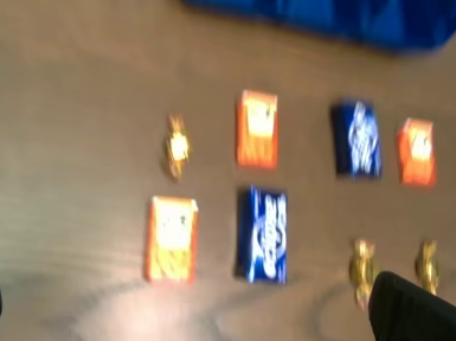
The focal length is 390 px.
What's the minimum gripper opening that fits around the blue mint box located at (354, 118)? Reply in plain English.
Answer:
Around 4 cm, I'd say.
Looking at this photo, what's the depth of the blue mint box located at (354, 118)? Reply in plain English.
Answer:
The blue mint box located at (354, 118) sits about 39 cm away.
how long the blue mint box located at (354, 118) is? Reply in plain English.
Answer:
Approximately 8 cm.
